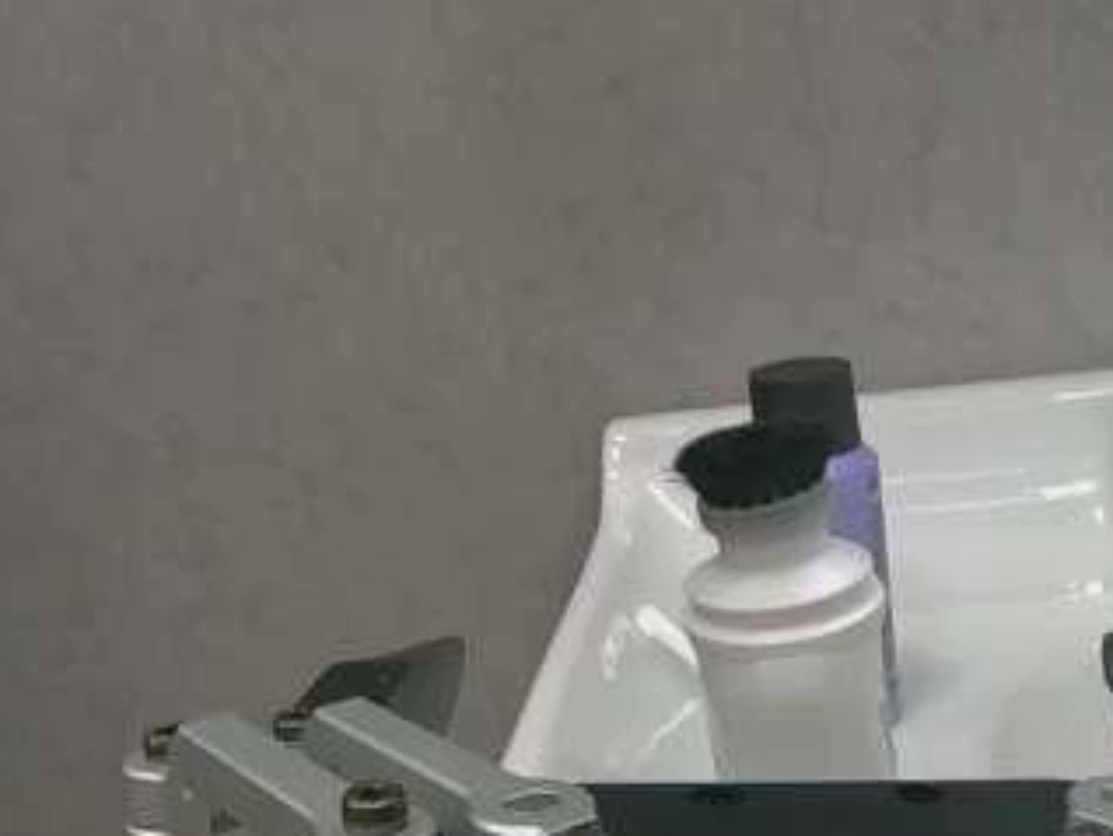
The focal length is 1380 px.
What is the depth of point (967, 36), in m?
0.574
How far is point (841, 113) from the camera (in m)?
0.583
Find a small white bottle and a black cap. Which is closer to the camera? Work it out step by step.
Small white bottle: at (785, 617), depth ≈ 25.2 cm
Black cap: at (799, 390), depth ≈ 41.9 cm
Compare the depths: 25.2 < 41.9
Closer: small white bottle
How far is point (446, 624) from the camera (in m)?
0.644
